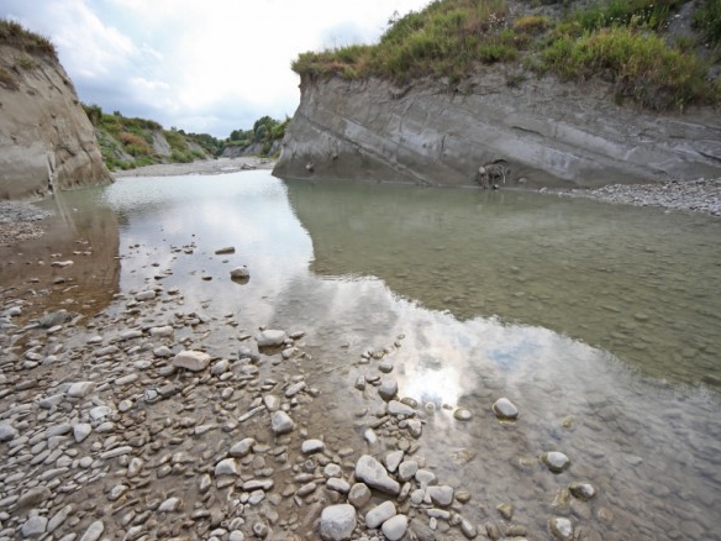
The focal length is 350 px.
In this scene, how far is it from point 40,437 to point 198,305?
2135mm

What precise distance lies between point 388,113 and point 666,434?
16.5 meters

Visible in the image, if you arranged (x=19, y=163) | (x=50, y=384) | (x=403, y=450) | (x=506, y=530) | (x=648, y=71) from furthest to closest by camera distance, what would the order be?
(x=19, y=163) → (x=648, y=71) → (x=50, y=384) → (x=403, y=450) → (x=506, y=530)

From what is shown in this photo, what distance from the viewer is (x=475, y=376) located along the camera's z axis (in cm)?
293

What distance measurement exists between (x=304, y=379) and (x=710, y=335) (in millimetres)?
3795

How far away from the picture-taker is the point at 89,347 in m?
3.41

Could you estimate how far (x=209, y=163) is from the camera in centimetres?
4490

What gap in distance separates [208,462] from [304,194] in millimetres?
13087

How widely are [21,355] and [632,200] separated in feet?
40.9

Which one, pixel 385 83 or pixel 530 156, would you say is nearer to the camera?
pixel 530 156

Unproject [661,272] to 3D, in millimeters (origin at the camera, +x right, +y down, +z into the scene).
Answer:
(4131, 17, 4829)

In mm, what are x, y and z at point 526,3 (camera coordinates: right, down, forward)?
(7233, -11670, 15022)

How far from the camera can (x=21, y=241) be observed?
7.25 m

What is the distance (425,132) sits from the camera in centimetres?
1506

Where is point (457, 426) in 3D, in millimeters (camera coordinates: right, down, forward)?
(659, 1058, 2410)

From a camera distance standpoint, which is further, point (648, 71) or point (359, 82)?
point (359, 82)

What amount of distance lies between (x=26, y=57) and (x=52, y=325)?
65.8ft

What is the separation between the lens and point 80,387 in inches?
108

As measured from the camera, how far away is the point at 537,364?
3.04 meters

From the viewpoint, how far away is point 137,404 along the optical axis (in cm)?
265

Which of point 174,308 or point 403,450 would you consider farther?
point 174,308

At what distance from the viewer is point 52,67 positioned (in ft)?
58.0

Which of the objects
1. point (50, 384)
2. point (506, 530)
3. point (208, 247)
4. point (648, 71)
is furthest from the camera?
point (648, 71)
